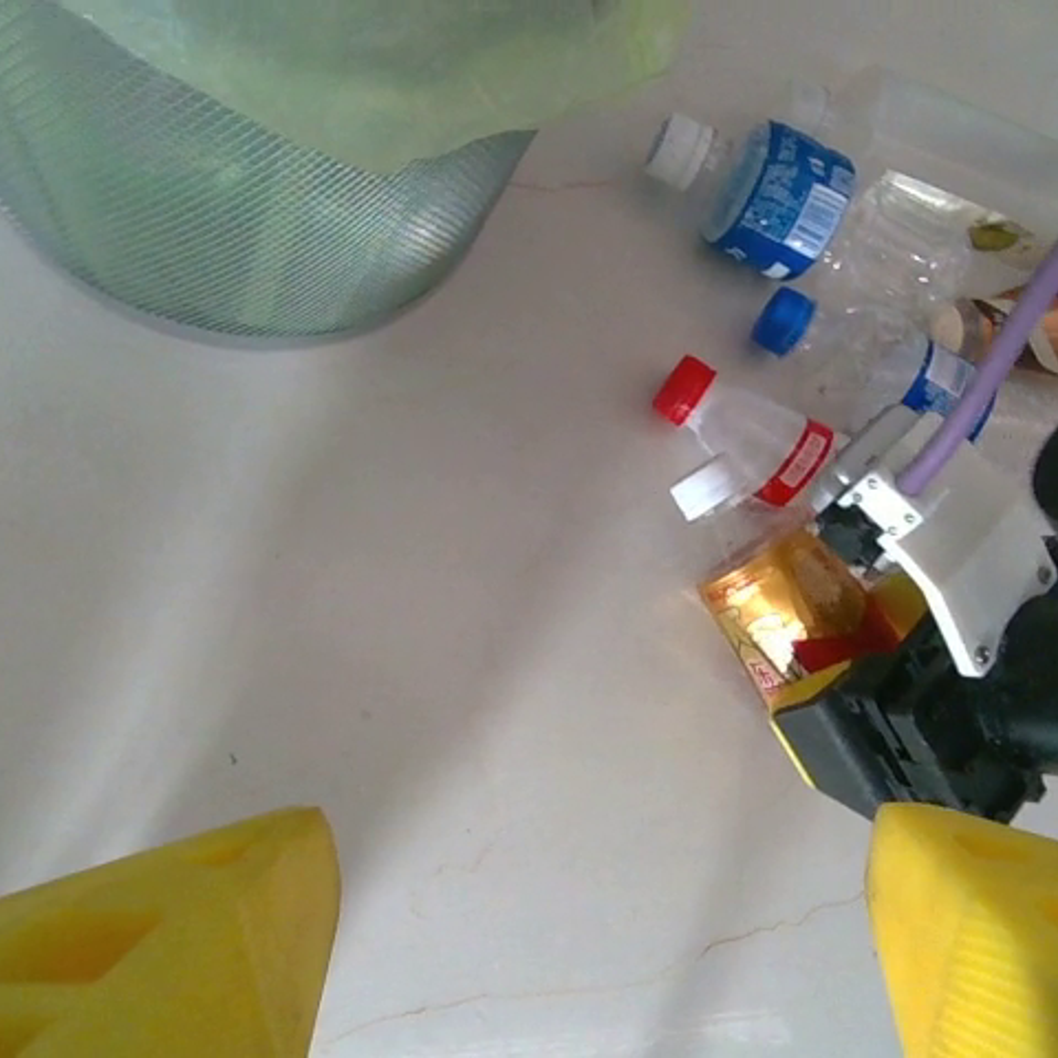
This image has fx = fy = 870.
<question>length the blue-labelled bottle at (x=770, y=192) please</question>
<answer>9.3 cm</answer>
